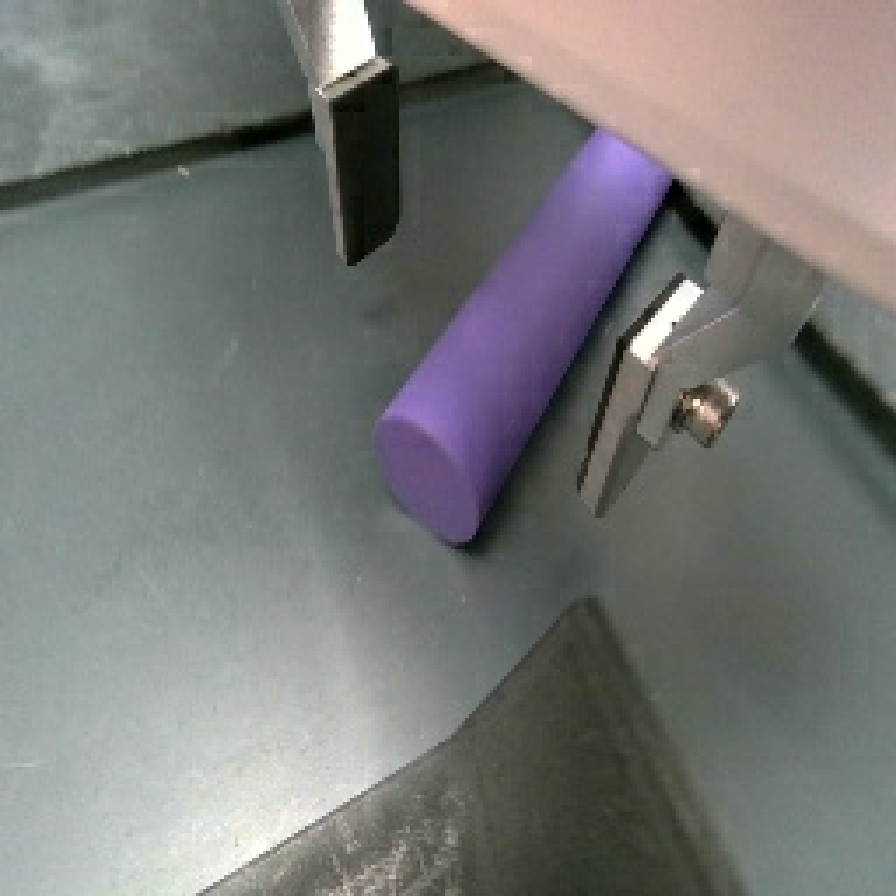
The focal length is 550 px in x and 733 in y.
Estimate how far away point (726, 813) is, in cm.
11.9
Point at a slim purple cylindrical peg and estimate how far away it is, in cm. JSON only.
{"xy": [446, 446], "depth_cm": 12.5}
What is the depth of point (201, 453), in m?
0.161
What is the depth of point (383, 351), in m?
0.181
